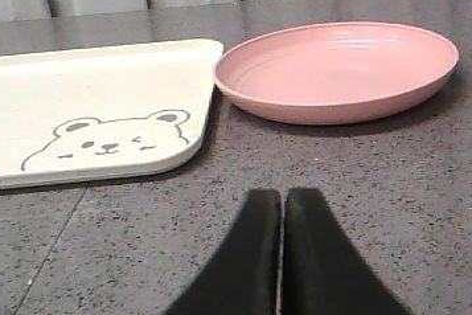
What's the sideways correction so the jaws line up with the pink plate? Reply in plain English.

Approximately 6.3 centimeters right.

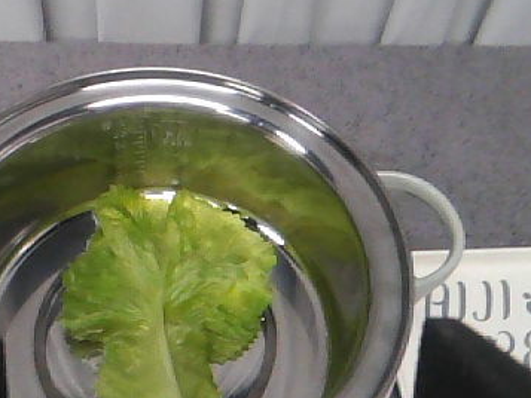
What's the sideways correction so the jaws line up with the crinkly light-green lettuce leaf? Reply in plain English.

Approximately 1.7 centimeters left.

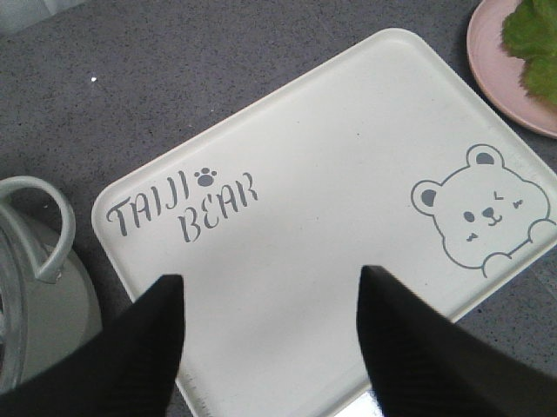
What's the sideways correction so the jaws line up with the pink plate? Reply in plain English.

Approximately 23.9 centimeters right.

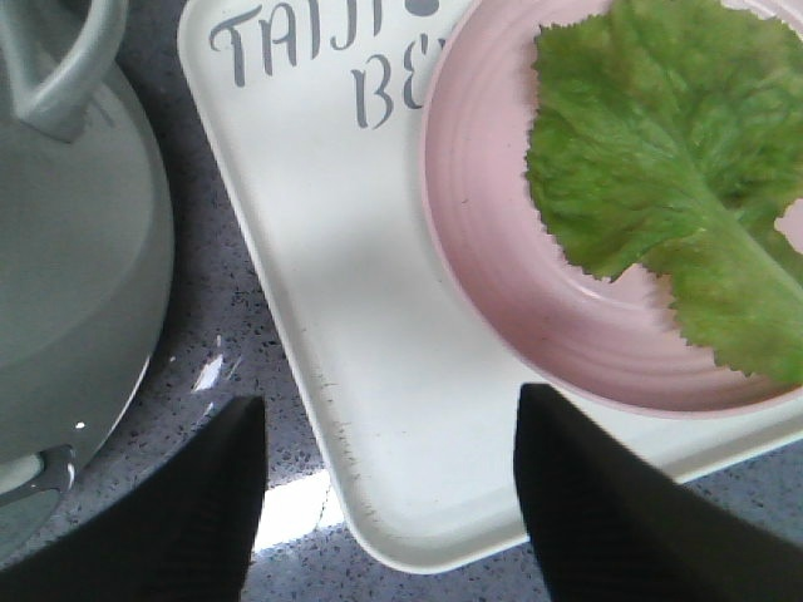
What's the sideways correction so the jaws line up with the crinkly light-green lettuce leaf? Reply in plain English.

Approximately 11.4 centimeters right.

